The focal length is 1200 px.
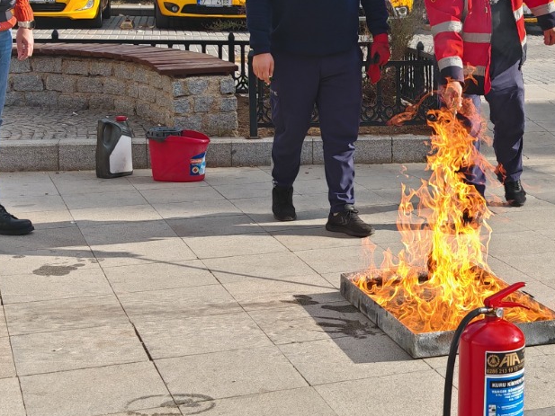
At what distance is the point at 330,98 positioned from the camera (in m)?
6.76

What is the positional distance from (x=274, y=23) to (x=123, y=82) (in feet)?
13.2

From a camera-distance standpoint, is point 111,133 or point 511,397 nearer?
point 511,397

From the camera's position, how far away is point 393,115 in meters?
9.70

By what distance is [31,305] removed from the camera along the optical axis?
5.63 meters

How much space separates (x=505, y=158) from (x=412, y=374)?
318 centimetres

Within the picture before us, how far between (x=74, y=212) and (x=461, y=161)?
105 inches

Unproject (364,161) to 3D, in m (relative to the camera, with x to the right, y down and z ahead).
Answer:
(0.67, -0.36, 9.23)

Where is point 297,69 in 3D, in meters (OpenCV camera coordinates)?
(0.11, -0.77, 6.69)

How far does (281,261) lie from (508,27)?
2.06 m

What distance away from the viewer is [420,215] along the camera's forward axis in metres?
7.19

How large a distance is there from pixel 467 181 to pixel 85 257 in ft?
7.32

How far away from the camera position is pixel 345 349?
4.99m

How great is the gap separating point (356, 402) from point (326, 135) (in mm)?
2610

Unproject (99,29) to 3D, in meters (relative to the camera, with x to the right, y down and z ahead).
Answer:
(-3.07, -3.11, 21.33)

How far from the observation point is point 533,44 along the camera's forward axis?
20326 mm

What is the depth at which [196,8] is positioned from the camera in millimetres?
19314

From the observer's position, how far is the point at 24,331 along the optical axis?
5.28 metres

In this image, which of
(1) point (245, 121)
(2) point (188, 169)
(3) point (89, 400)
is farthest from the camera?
(1) point (245, 121)

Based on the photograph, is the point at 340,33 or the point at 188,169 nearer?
the point at 340,33

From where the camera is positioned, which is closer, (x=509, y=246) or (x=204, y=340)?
(x=204, y=340)

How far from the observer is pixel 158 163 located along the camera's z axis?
8.46 metres

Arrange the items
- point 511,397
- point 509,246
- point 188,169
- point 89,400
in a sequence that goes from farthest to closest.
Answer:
point 188,169, point 509,246, point 89,400, point 511,397
